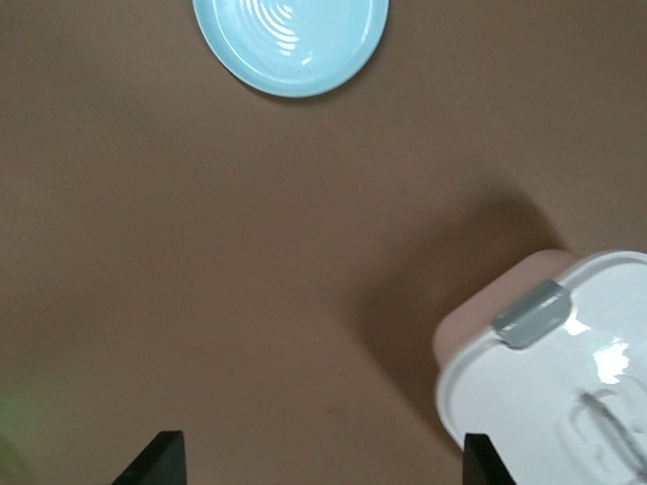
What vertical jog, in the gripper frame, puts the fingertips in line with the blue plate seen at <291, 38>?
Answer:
up: 275mm
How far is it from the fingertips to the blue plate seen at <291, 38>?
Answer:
approx. 430mm
